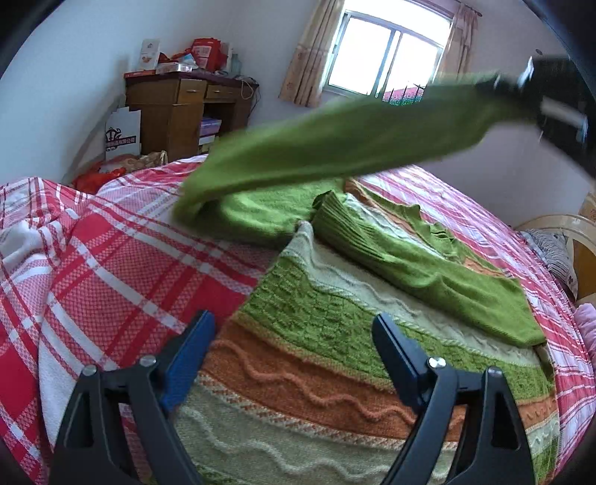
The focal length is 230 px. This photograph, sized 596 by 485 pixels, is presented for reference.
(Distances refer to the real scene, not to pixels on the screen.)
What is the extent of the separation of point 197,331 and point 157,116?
1.579 metres

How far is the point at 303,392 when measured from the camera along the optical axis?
92 millimetres

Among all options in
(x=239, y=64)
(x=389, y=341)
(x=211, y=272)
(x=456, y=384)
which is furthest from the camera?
(x=239, y=64)

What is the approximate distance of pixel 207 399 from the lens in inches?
3.01

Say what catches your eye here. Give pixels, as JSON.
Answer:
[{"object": "bed", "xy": [93, 269]}]

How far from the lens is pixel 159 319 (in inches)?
4.04

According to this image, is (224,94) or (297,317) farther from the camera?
(224,94)

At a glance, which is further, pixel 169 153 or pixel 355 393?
pixel 169 153

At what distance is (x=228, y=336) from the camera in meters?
0.100

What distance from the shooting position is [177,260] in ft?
0.437

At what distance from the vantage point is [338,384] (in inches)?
3.89

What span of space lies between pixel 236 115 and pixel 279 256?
2097 mm

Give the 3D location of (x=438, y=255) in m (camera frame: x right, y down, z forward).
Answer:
(0.200, 0.002, 0.263)

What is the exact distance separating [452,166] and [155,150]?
8.211ft

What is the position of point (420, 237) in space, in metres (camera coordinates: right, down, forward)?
(0.184, -0.024, 0.285)

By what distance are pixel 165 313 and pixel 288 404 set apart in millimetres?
78

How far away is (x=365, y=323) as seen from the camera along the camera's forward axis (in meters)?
0.133

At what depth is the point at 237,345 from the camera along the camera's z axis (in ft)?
0.322
